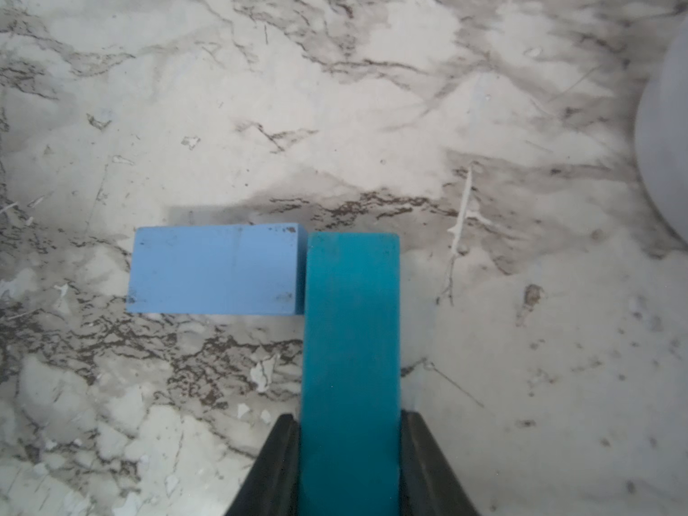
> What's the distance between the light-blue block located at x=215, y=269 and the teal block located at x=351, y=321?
2.0 inches.
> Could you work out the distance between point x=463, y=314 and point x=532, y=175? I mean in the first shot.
2.1 inches.
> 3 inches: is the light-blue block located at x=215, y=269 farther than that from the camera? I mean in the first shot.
Yes.
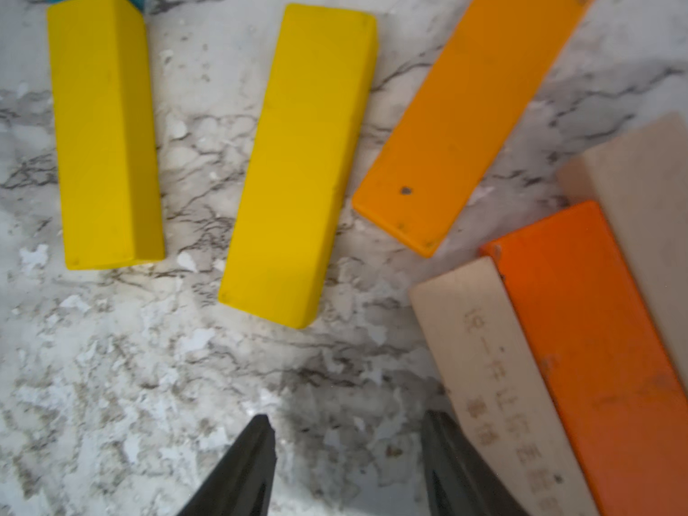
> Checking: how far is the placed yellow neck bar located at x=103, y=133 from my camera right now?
4.1 inches.
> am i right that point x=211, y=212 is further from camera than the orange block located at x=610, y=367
Yes.
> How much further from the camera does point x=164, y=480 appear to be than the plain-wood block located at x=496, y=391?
1.3 inches.
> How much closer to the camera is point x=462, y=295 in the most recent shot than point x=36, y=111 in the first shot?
2.1 inches.
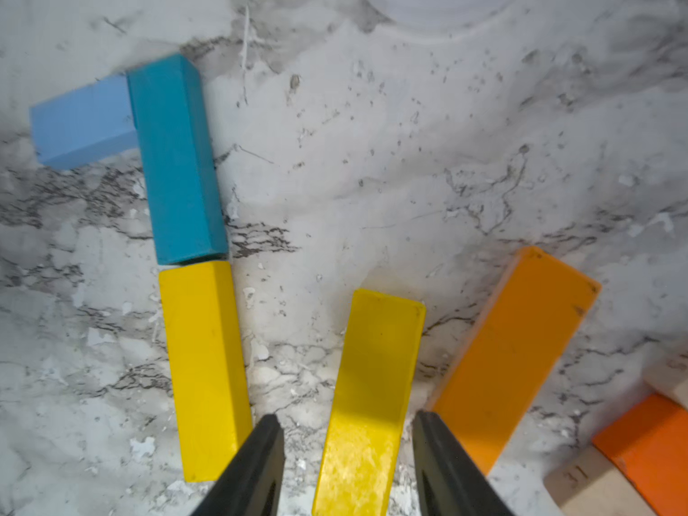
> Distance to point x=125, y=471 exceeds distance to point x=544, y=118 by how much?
1.2 inches.
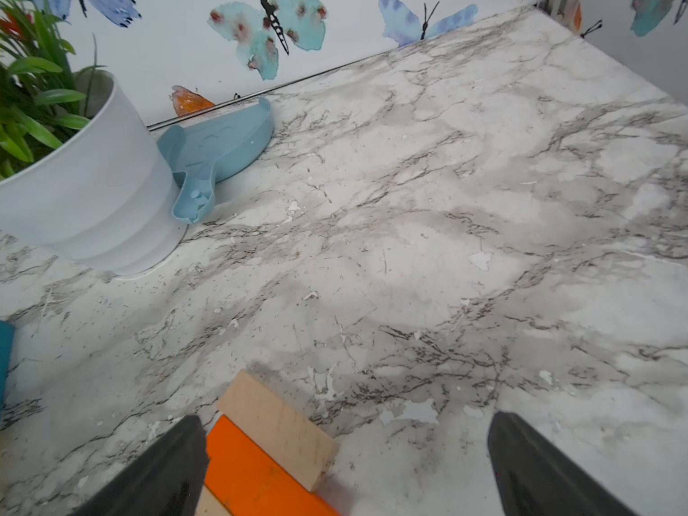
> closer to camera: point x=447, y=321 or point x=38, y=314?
Point x=447, y=321.
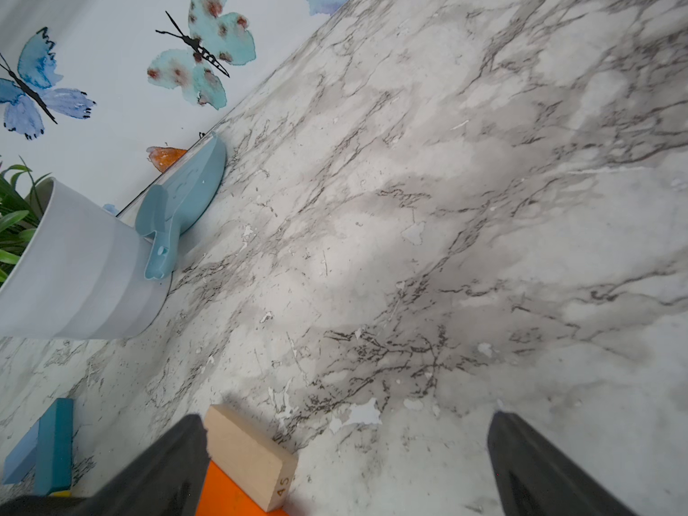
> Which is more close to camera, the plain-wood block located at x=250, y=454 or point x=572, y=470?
Point x=572, y=470.
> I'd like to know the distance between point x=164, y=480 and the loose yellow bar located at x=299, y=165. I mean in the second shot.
4.8 inches.
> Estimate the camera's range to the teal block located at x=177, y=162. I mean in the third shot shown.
5.6 inches.
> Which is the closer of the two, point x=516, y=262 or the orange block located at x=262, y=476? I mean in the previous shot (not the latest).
The orange block located at x=262, y=476.
